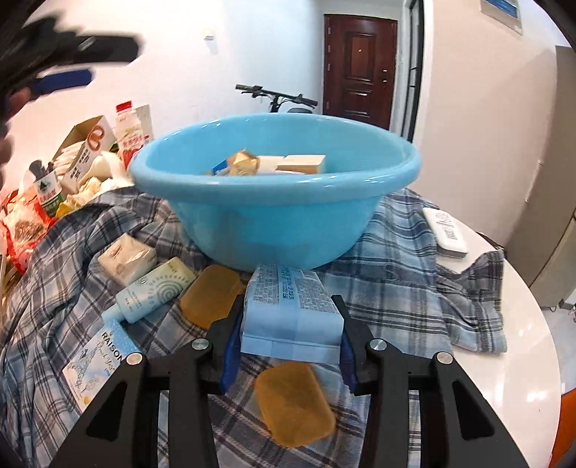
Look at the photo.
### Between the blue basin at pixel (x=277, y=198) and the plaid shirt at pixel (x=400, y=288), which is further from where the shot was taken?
the plaid shirt

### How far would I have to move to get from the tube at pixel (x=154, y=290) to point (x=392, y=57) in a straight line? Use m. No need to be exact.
4.04 m

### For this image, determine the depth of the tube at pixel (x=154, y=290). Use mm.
191 mm

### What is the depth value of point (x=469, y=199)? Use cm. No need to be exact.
116 cm

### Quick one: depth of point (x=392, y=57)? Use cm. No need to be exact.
250 cm

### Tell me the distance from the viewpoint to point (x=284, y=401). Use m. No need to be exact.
0.12 m

